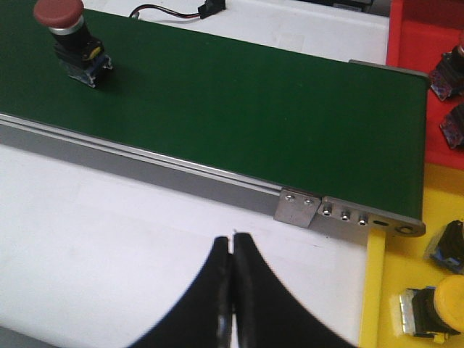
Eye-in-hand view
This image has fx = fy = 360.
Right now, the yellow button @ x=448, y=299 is 199 millimetres from the gripper tips.
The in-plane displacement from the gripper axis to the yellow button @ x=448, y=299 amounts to 143 millimetres right and 98 millimetres down.
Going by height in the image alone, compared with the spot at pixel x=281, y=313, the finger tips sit higher.
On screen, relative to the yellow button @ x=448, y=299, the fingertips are higher.
